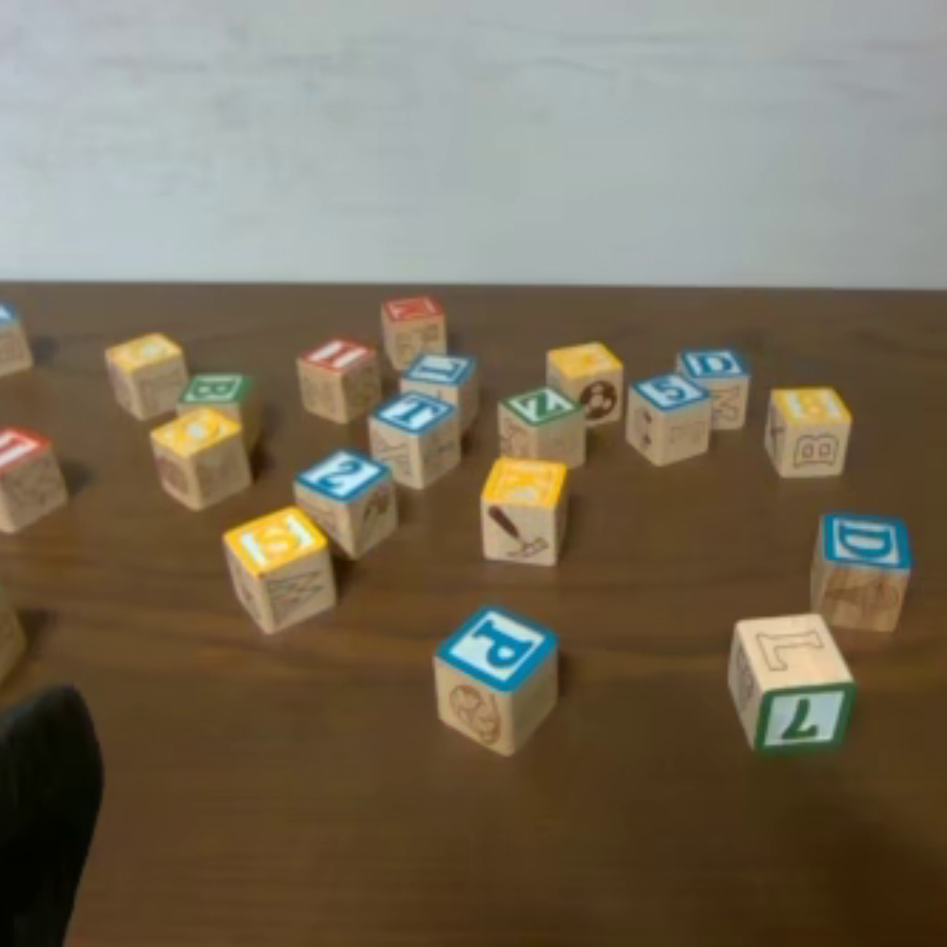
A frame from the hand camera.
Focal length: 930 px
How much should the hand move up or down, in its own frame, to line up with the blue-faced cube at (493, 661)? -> Shift 11.3 cm down.
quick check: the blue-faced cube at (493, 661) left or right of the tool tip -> Left, no doubt.
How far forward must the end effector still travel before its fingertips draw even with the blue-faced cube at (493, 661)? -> 16.0 cm in the pointing direction.
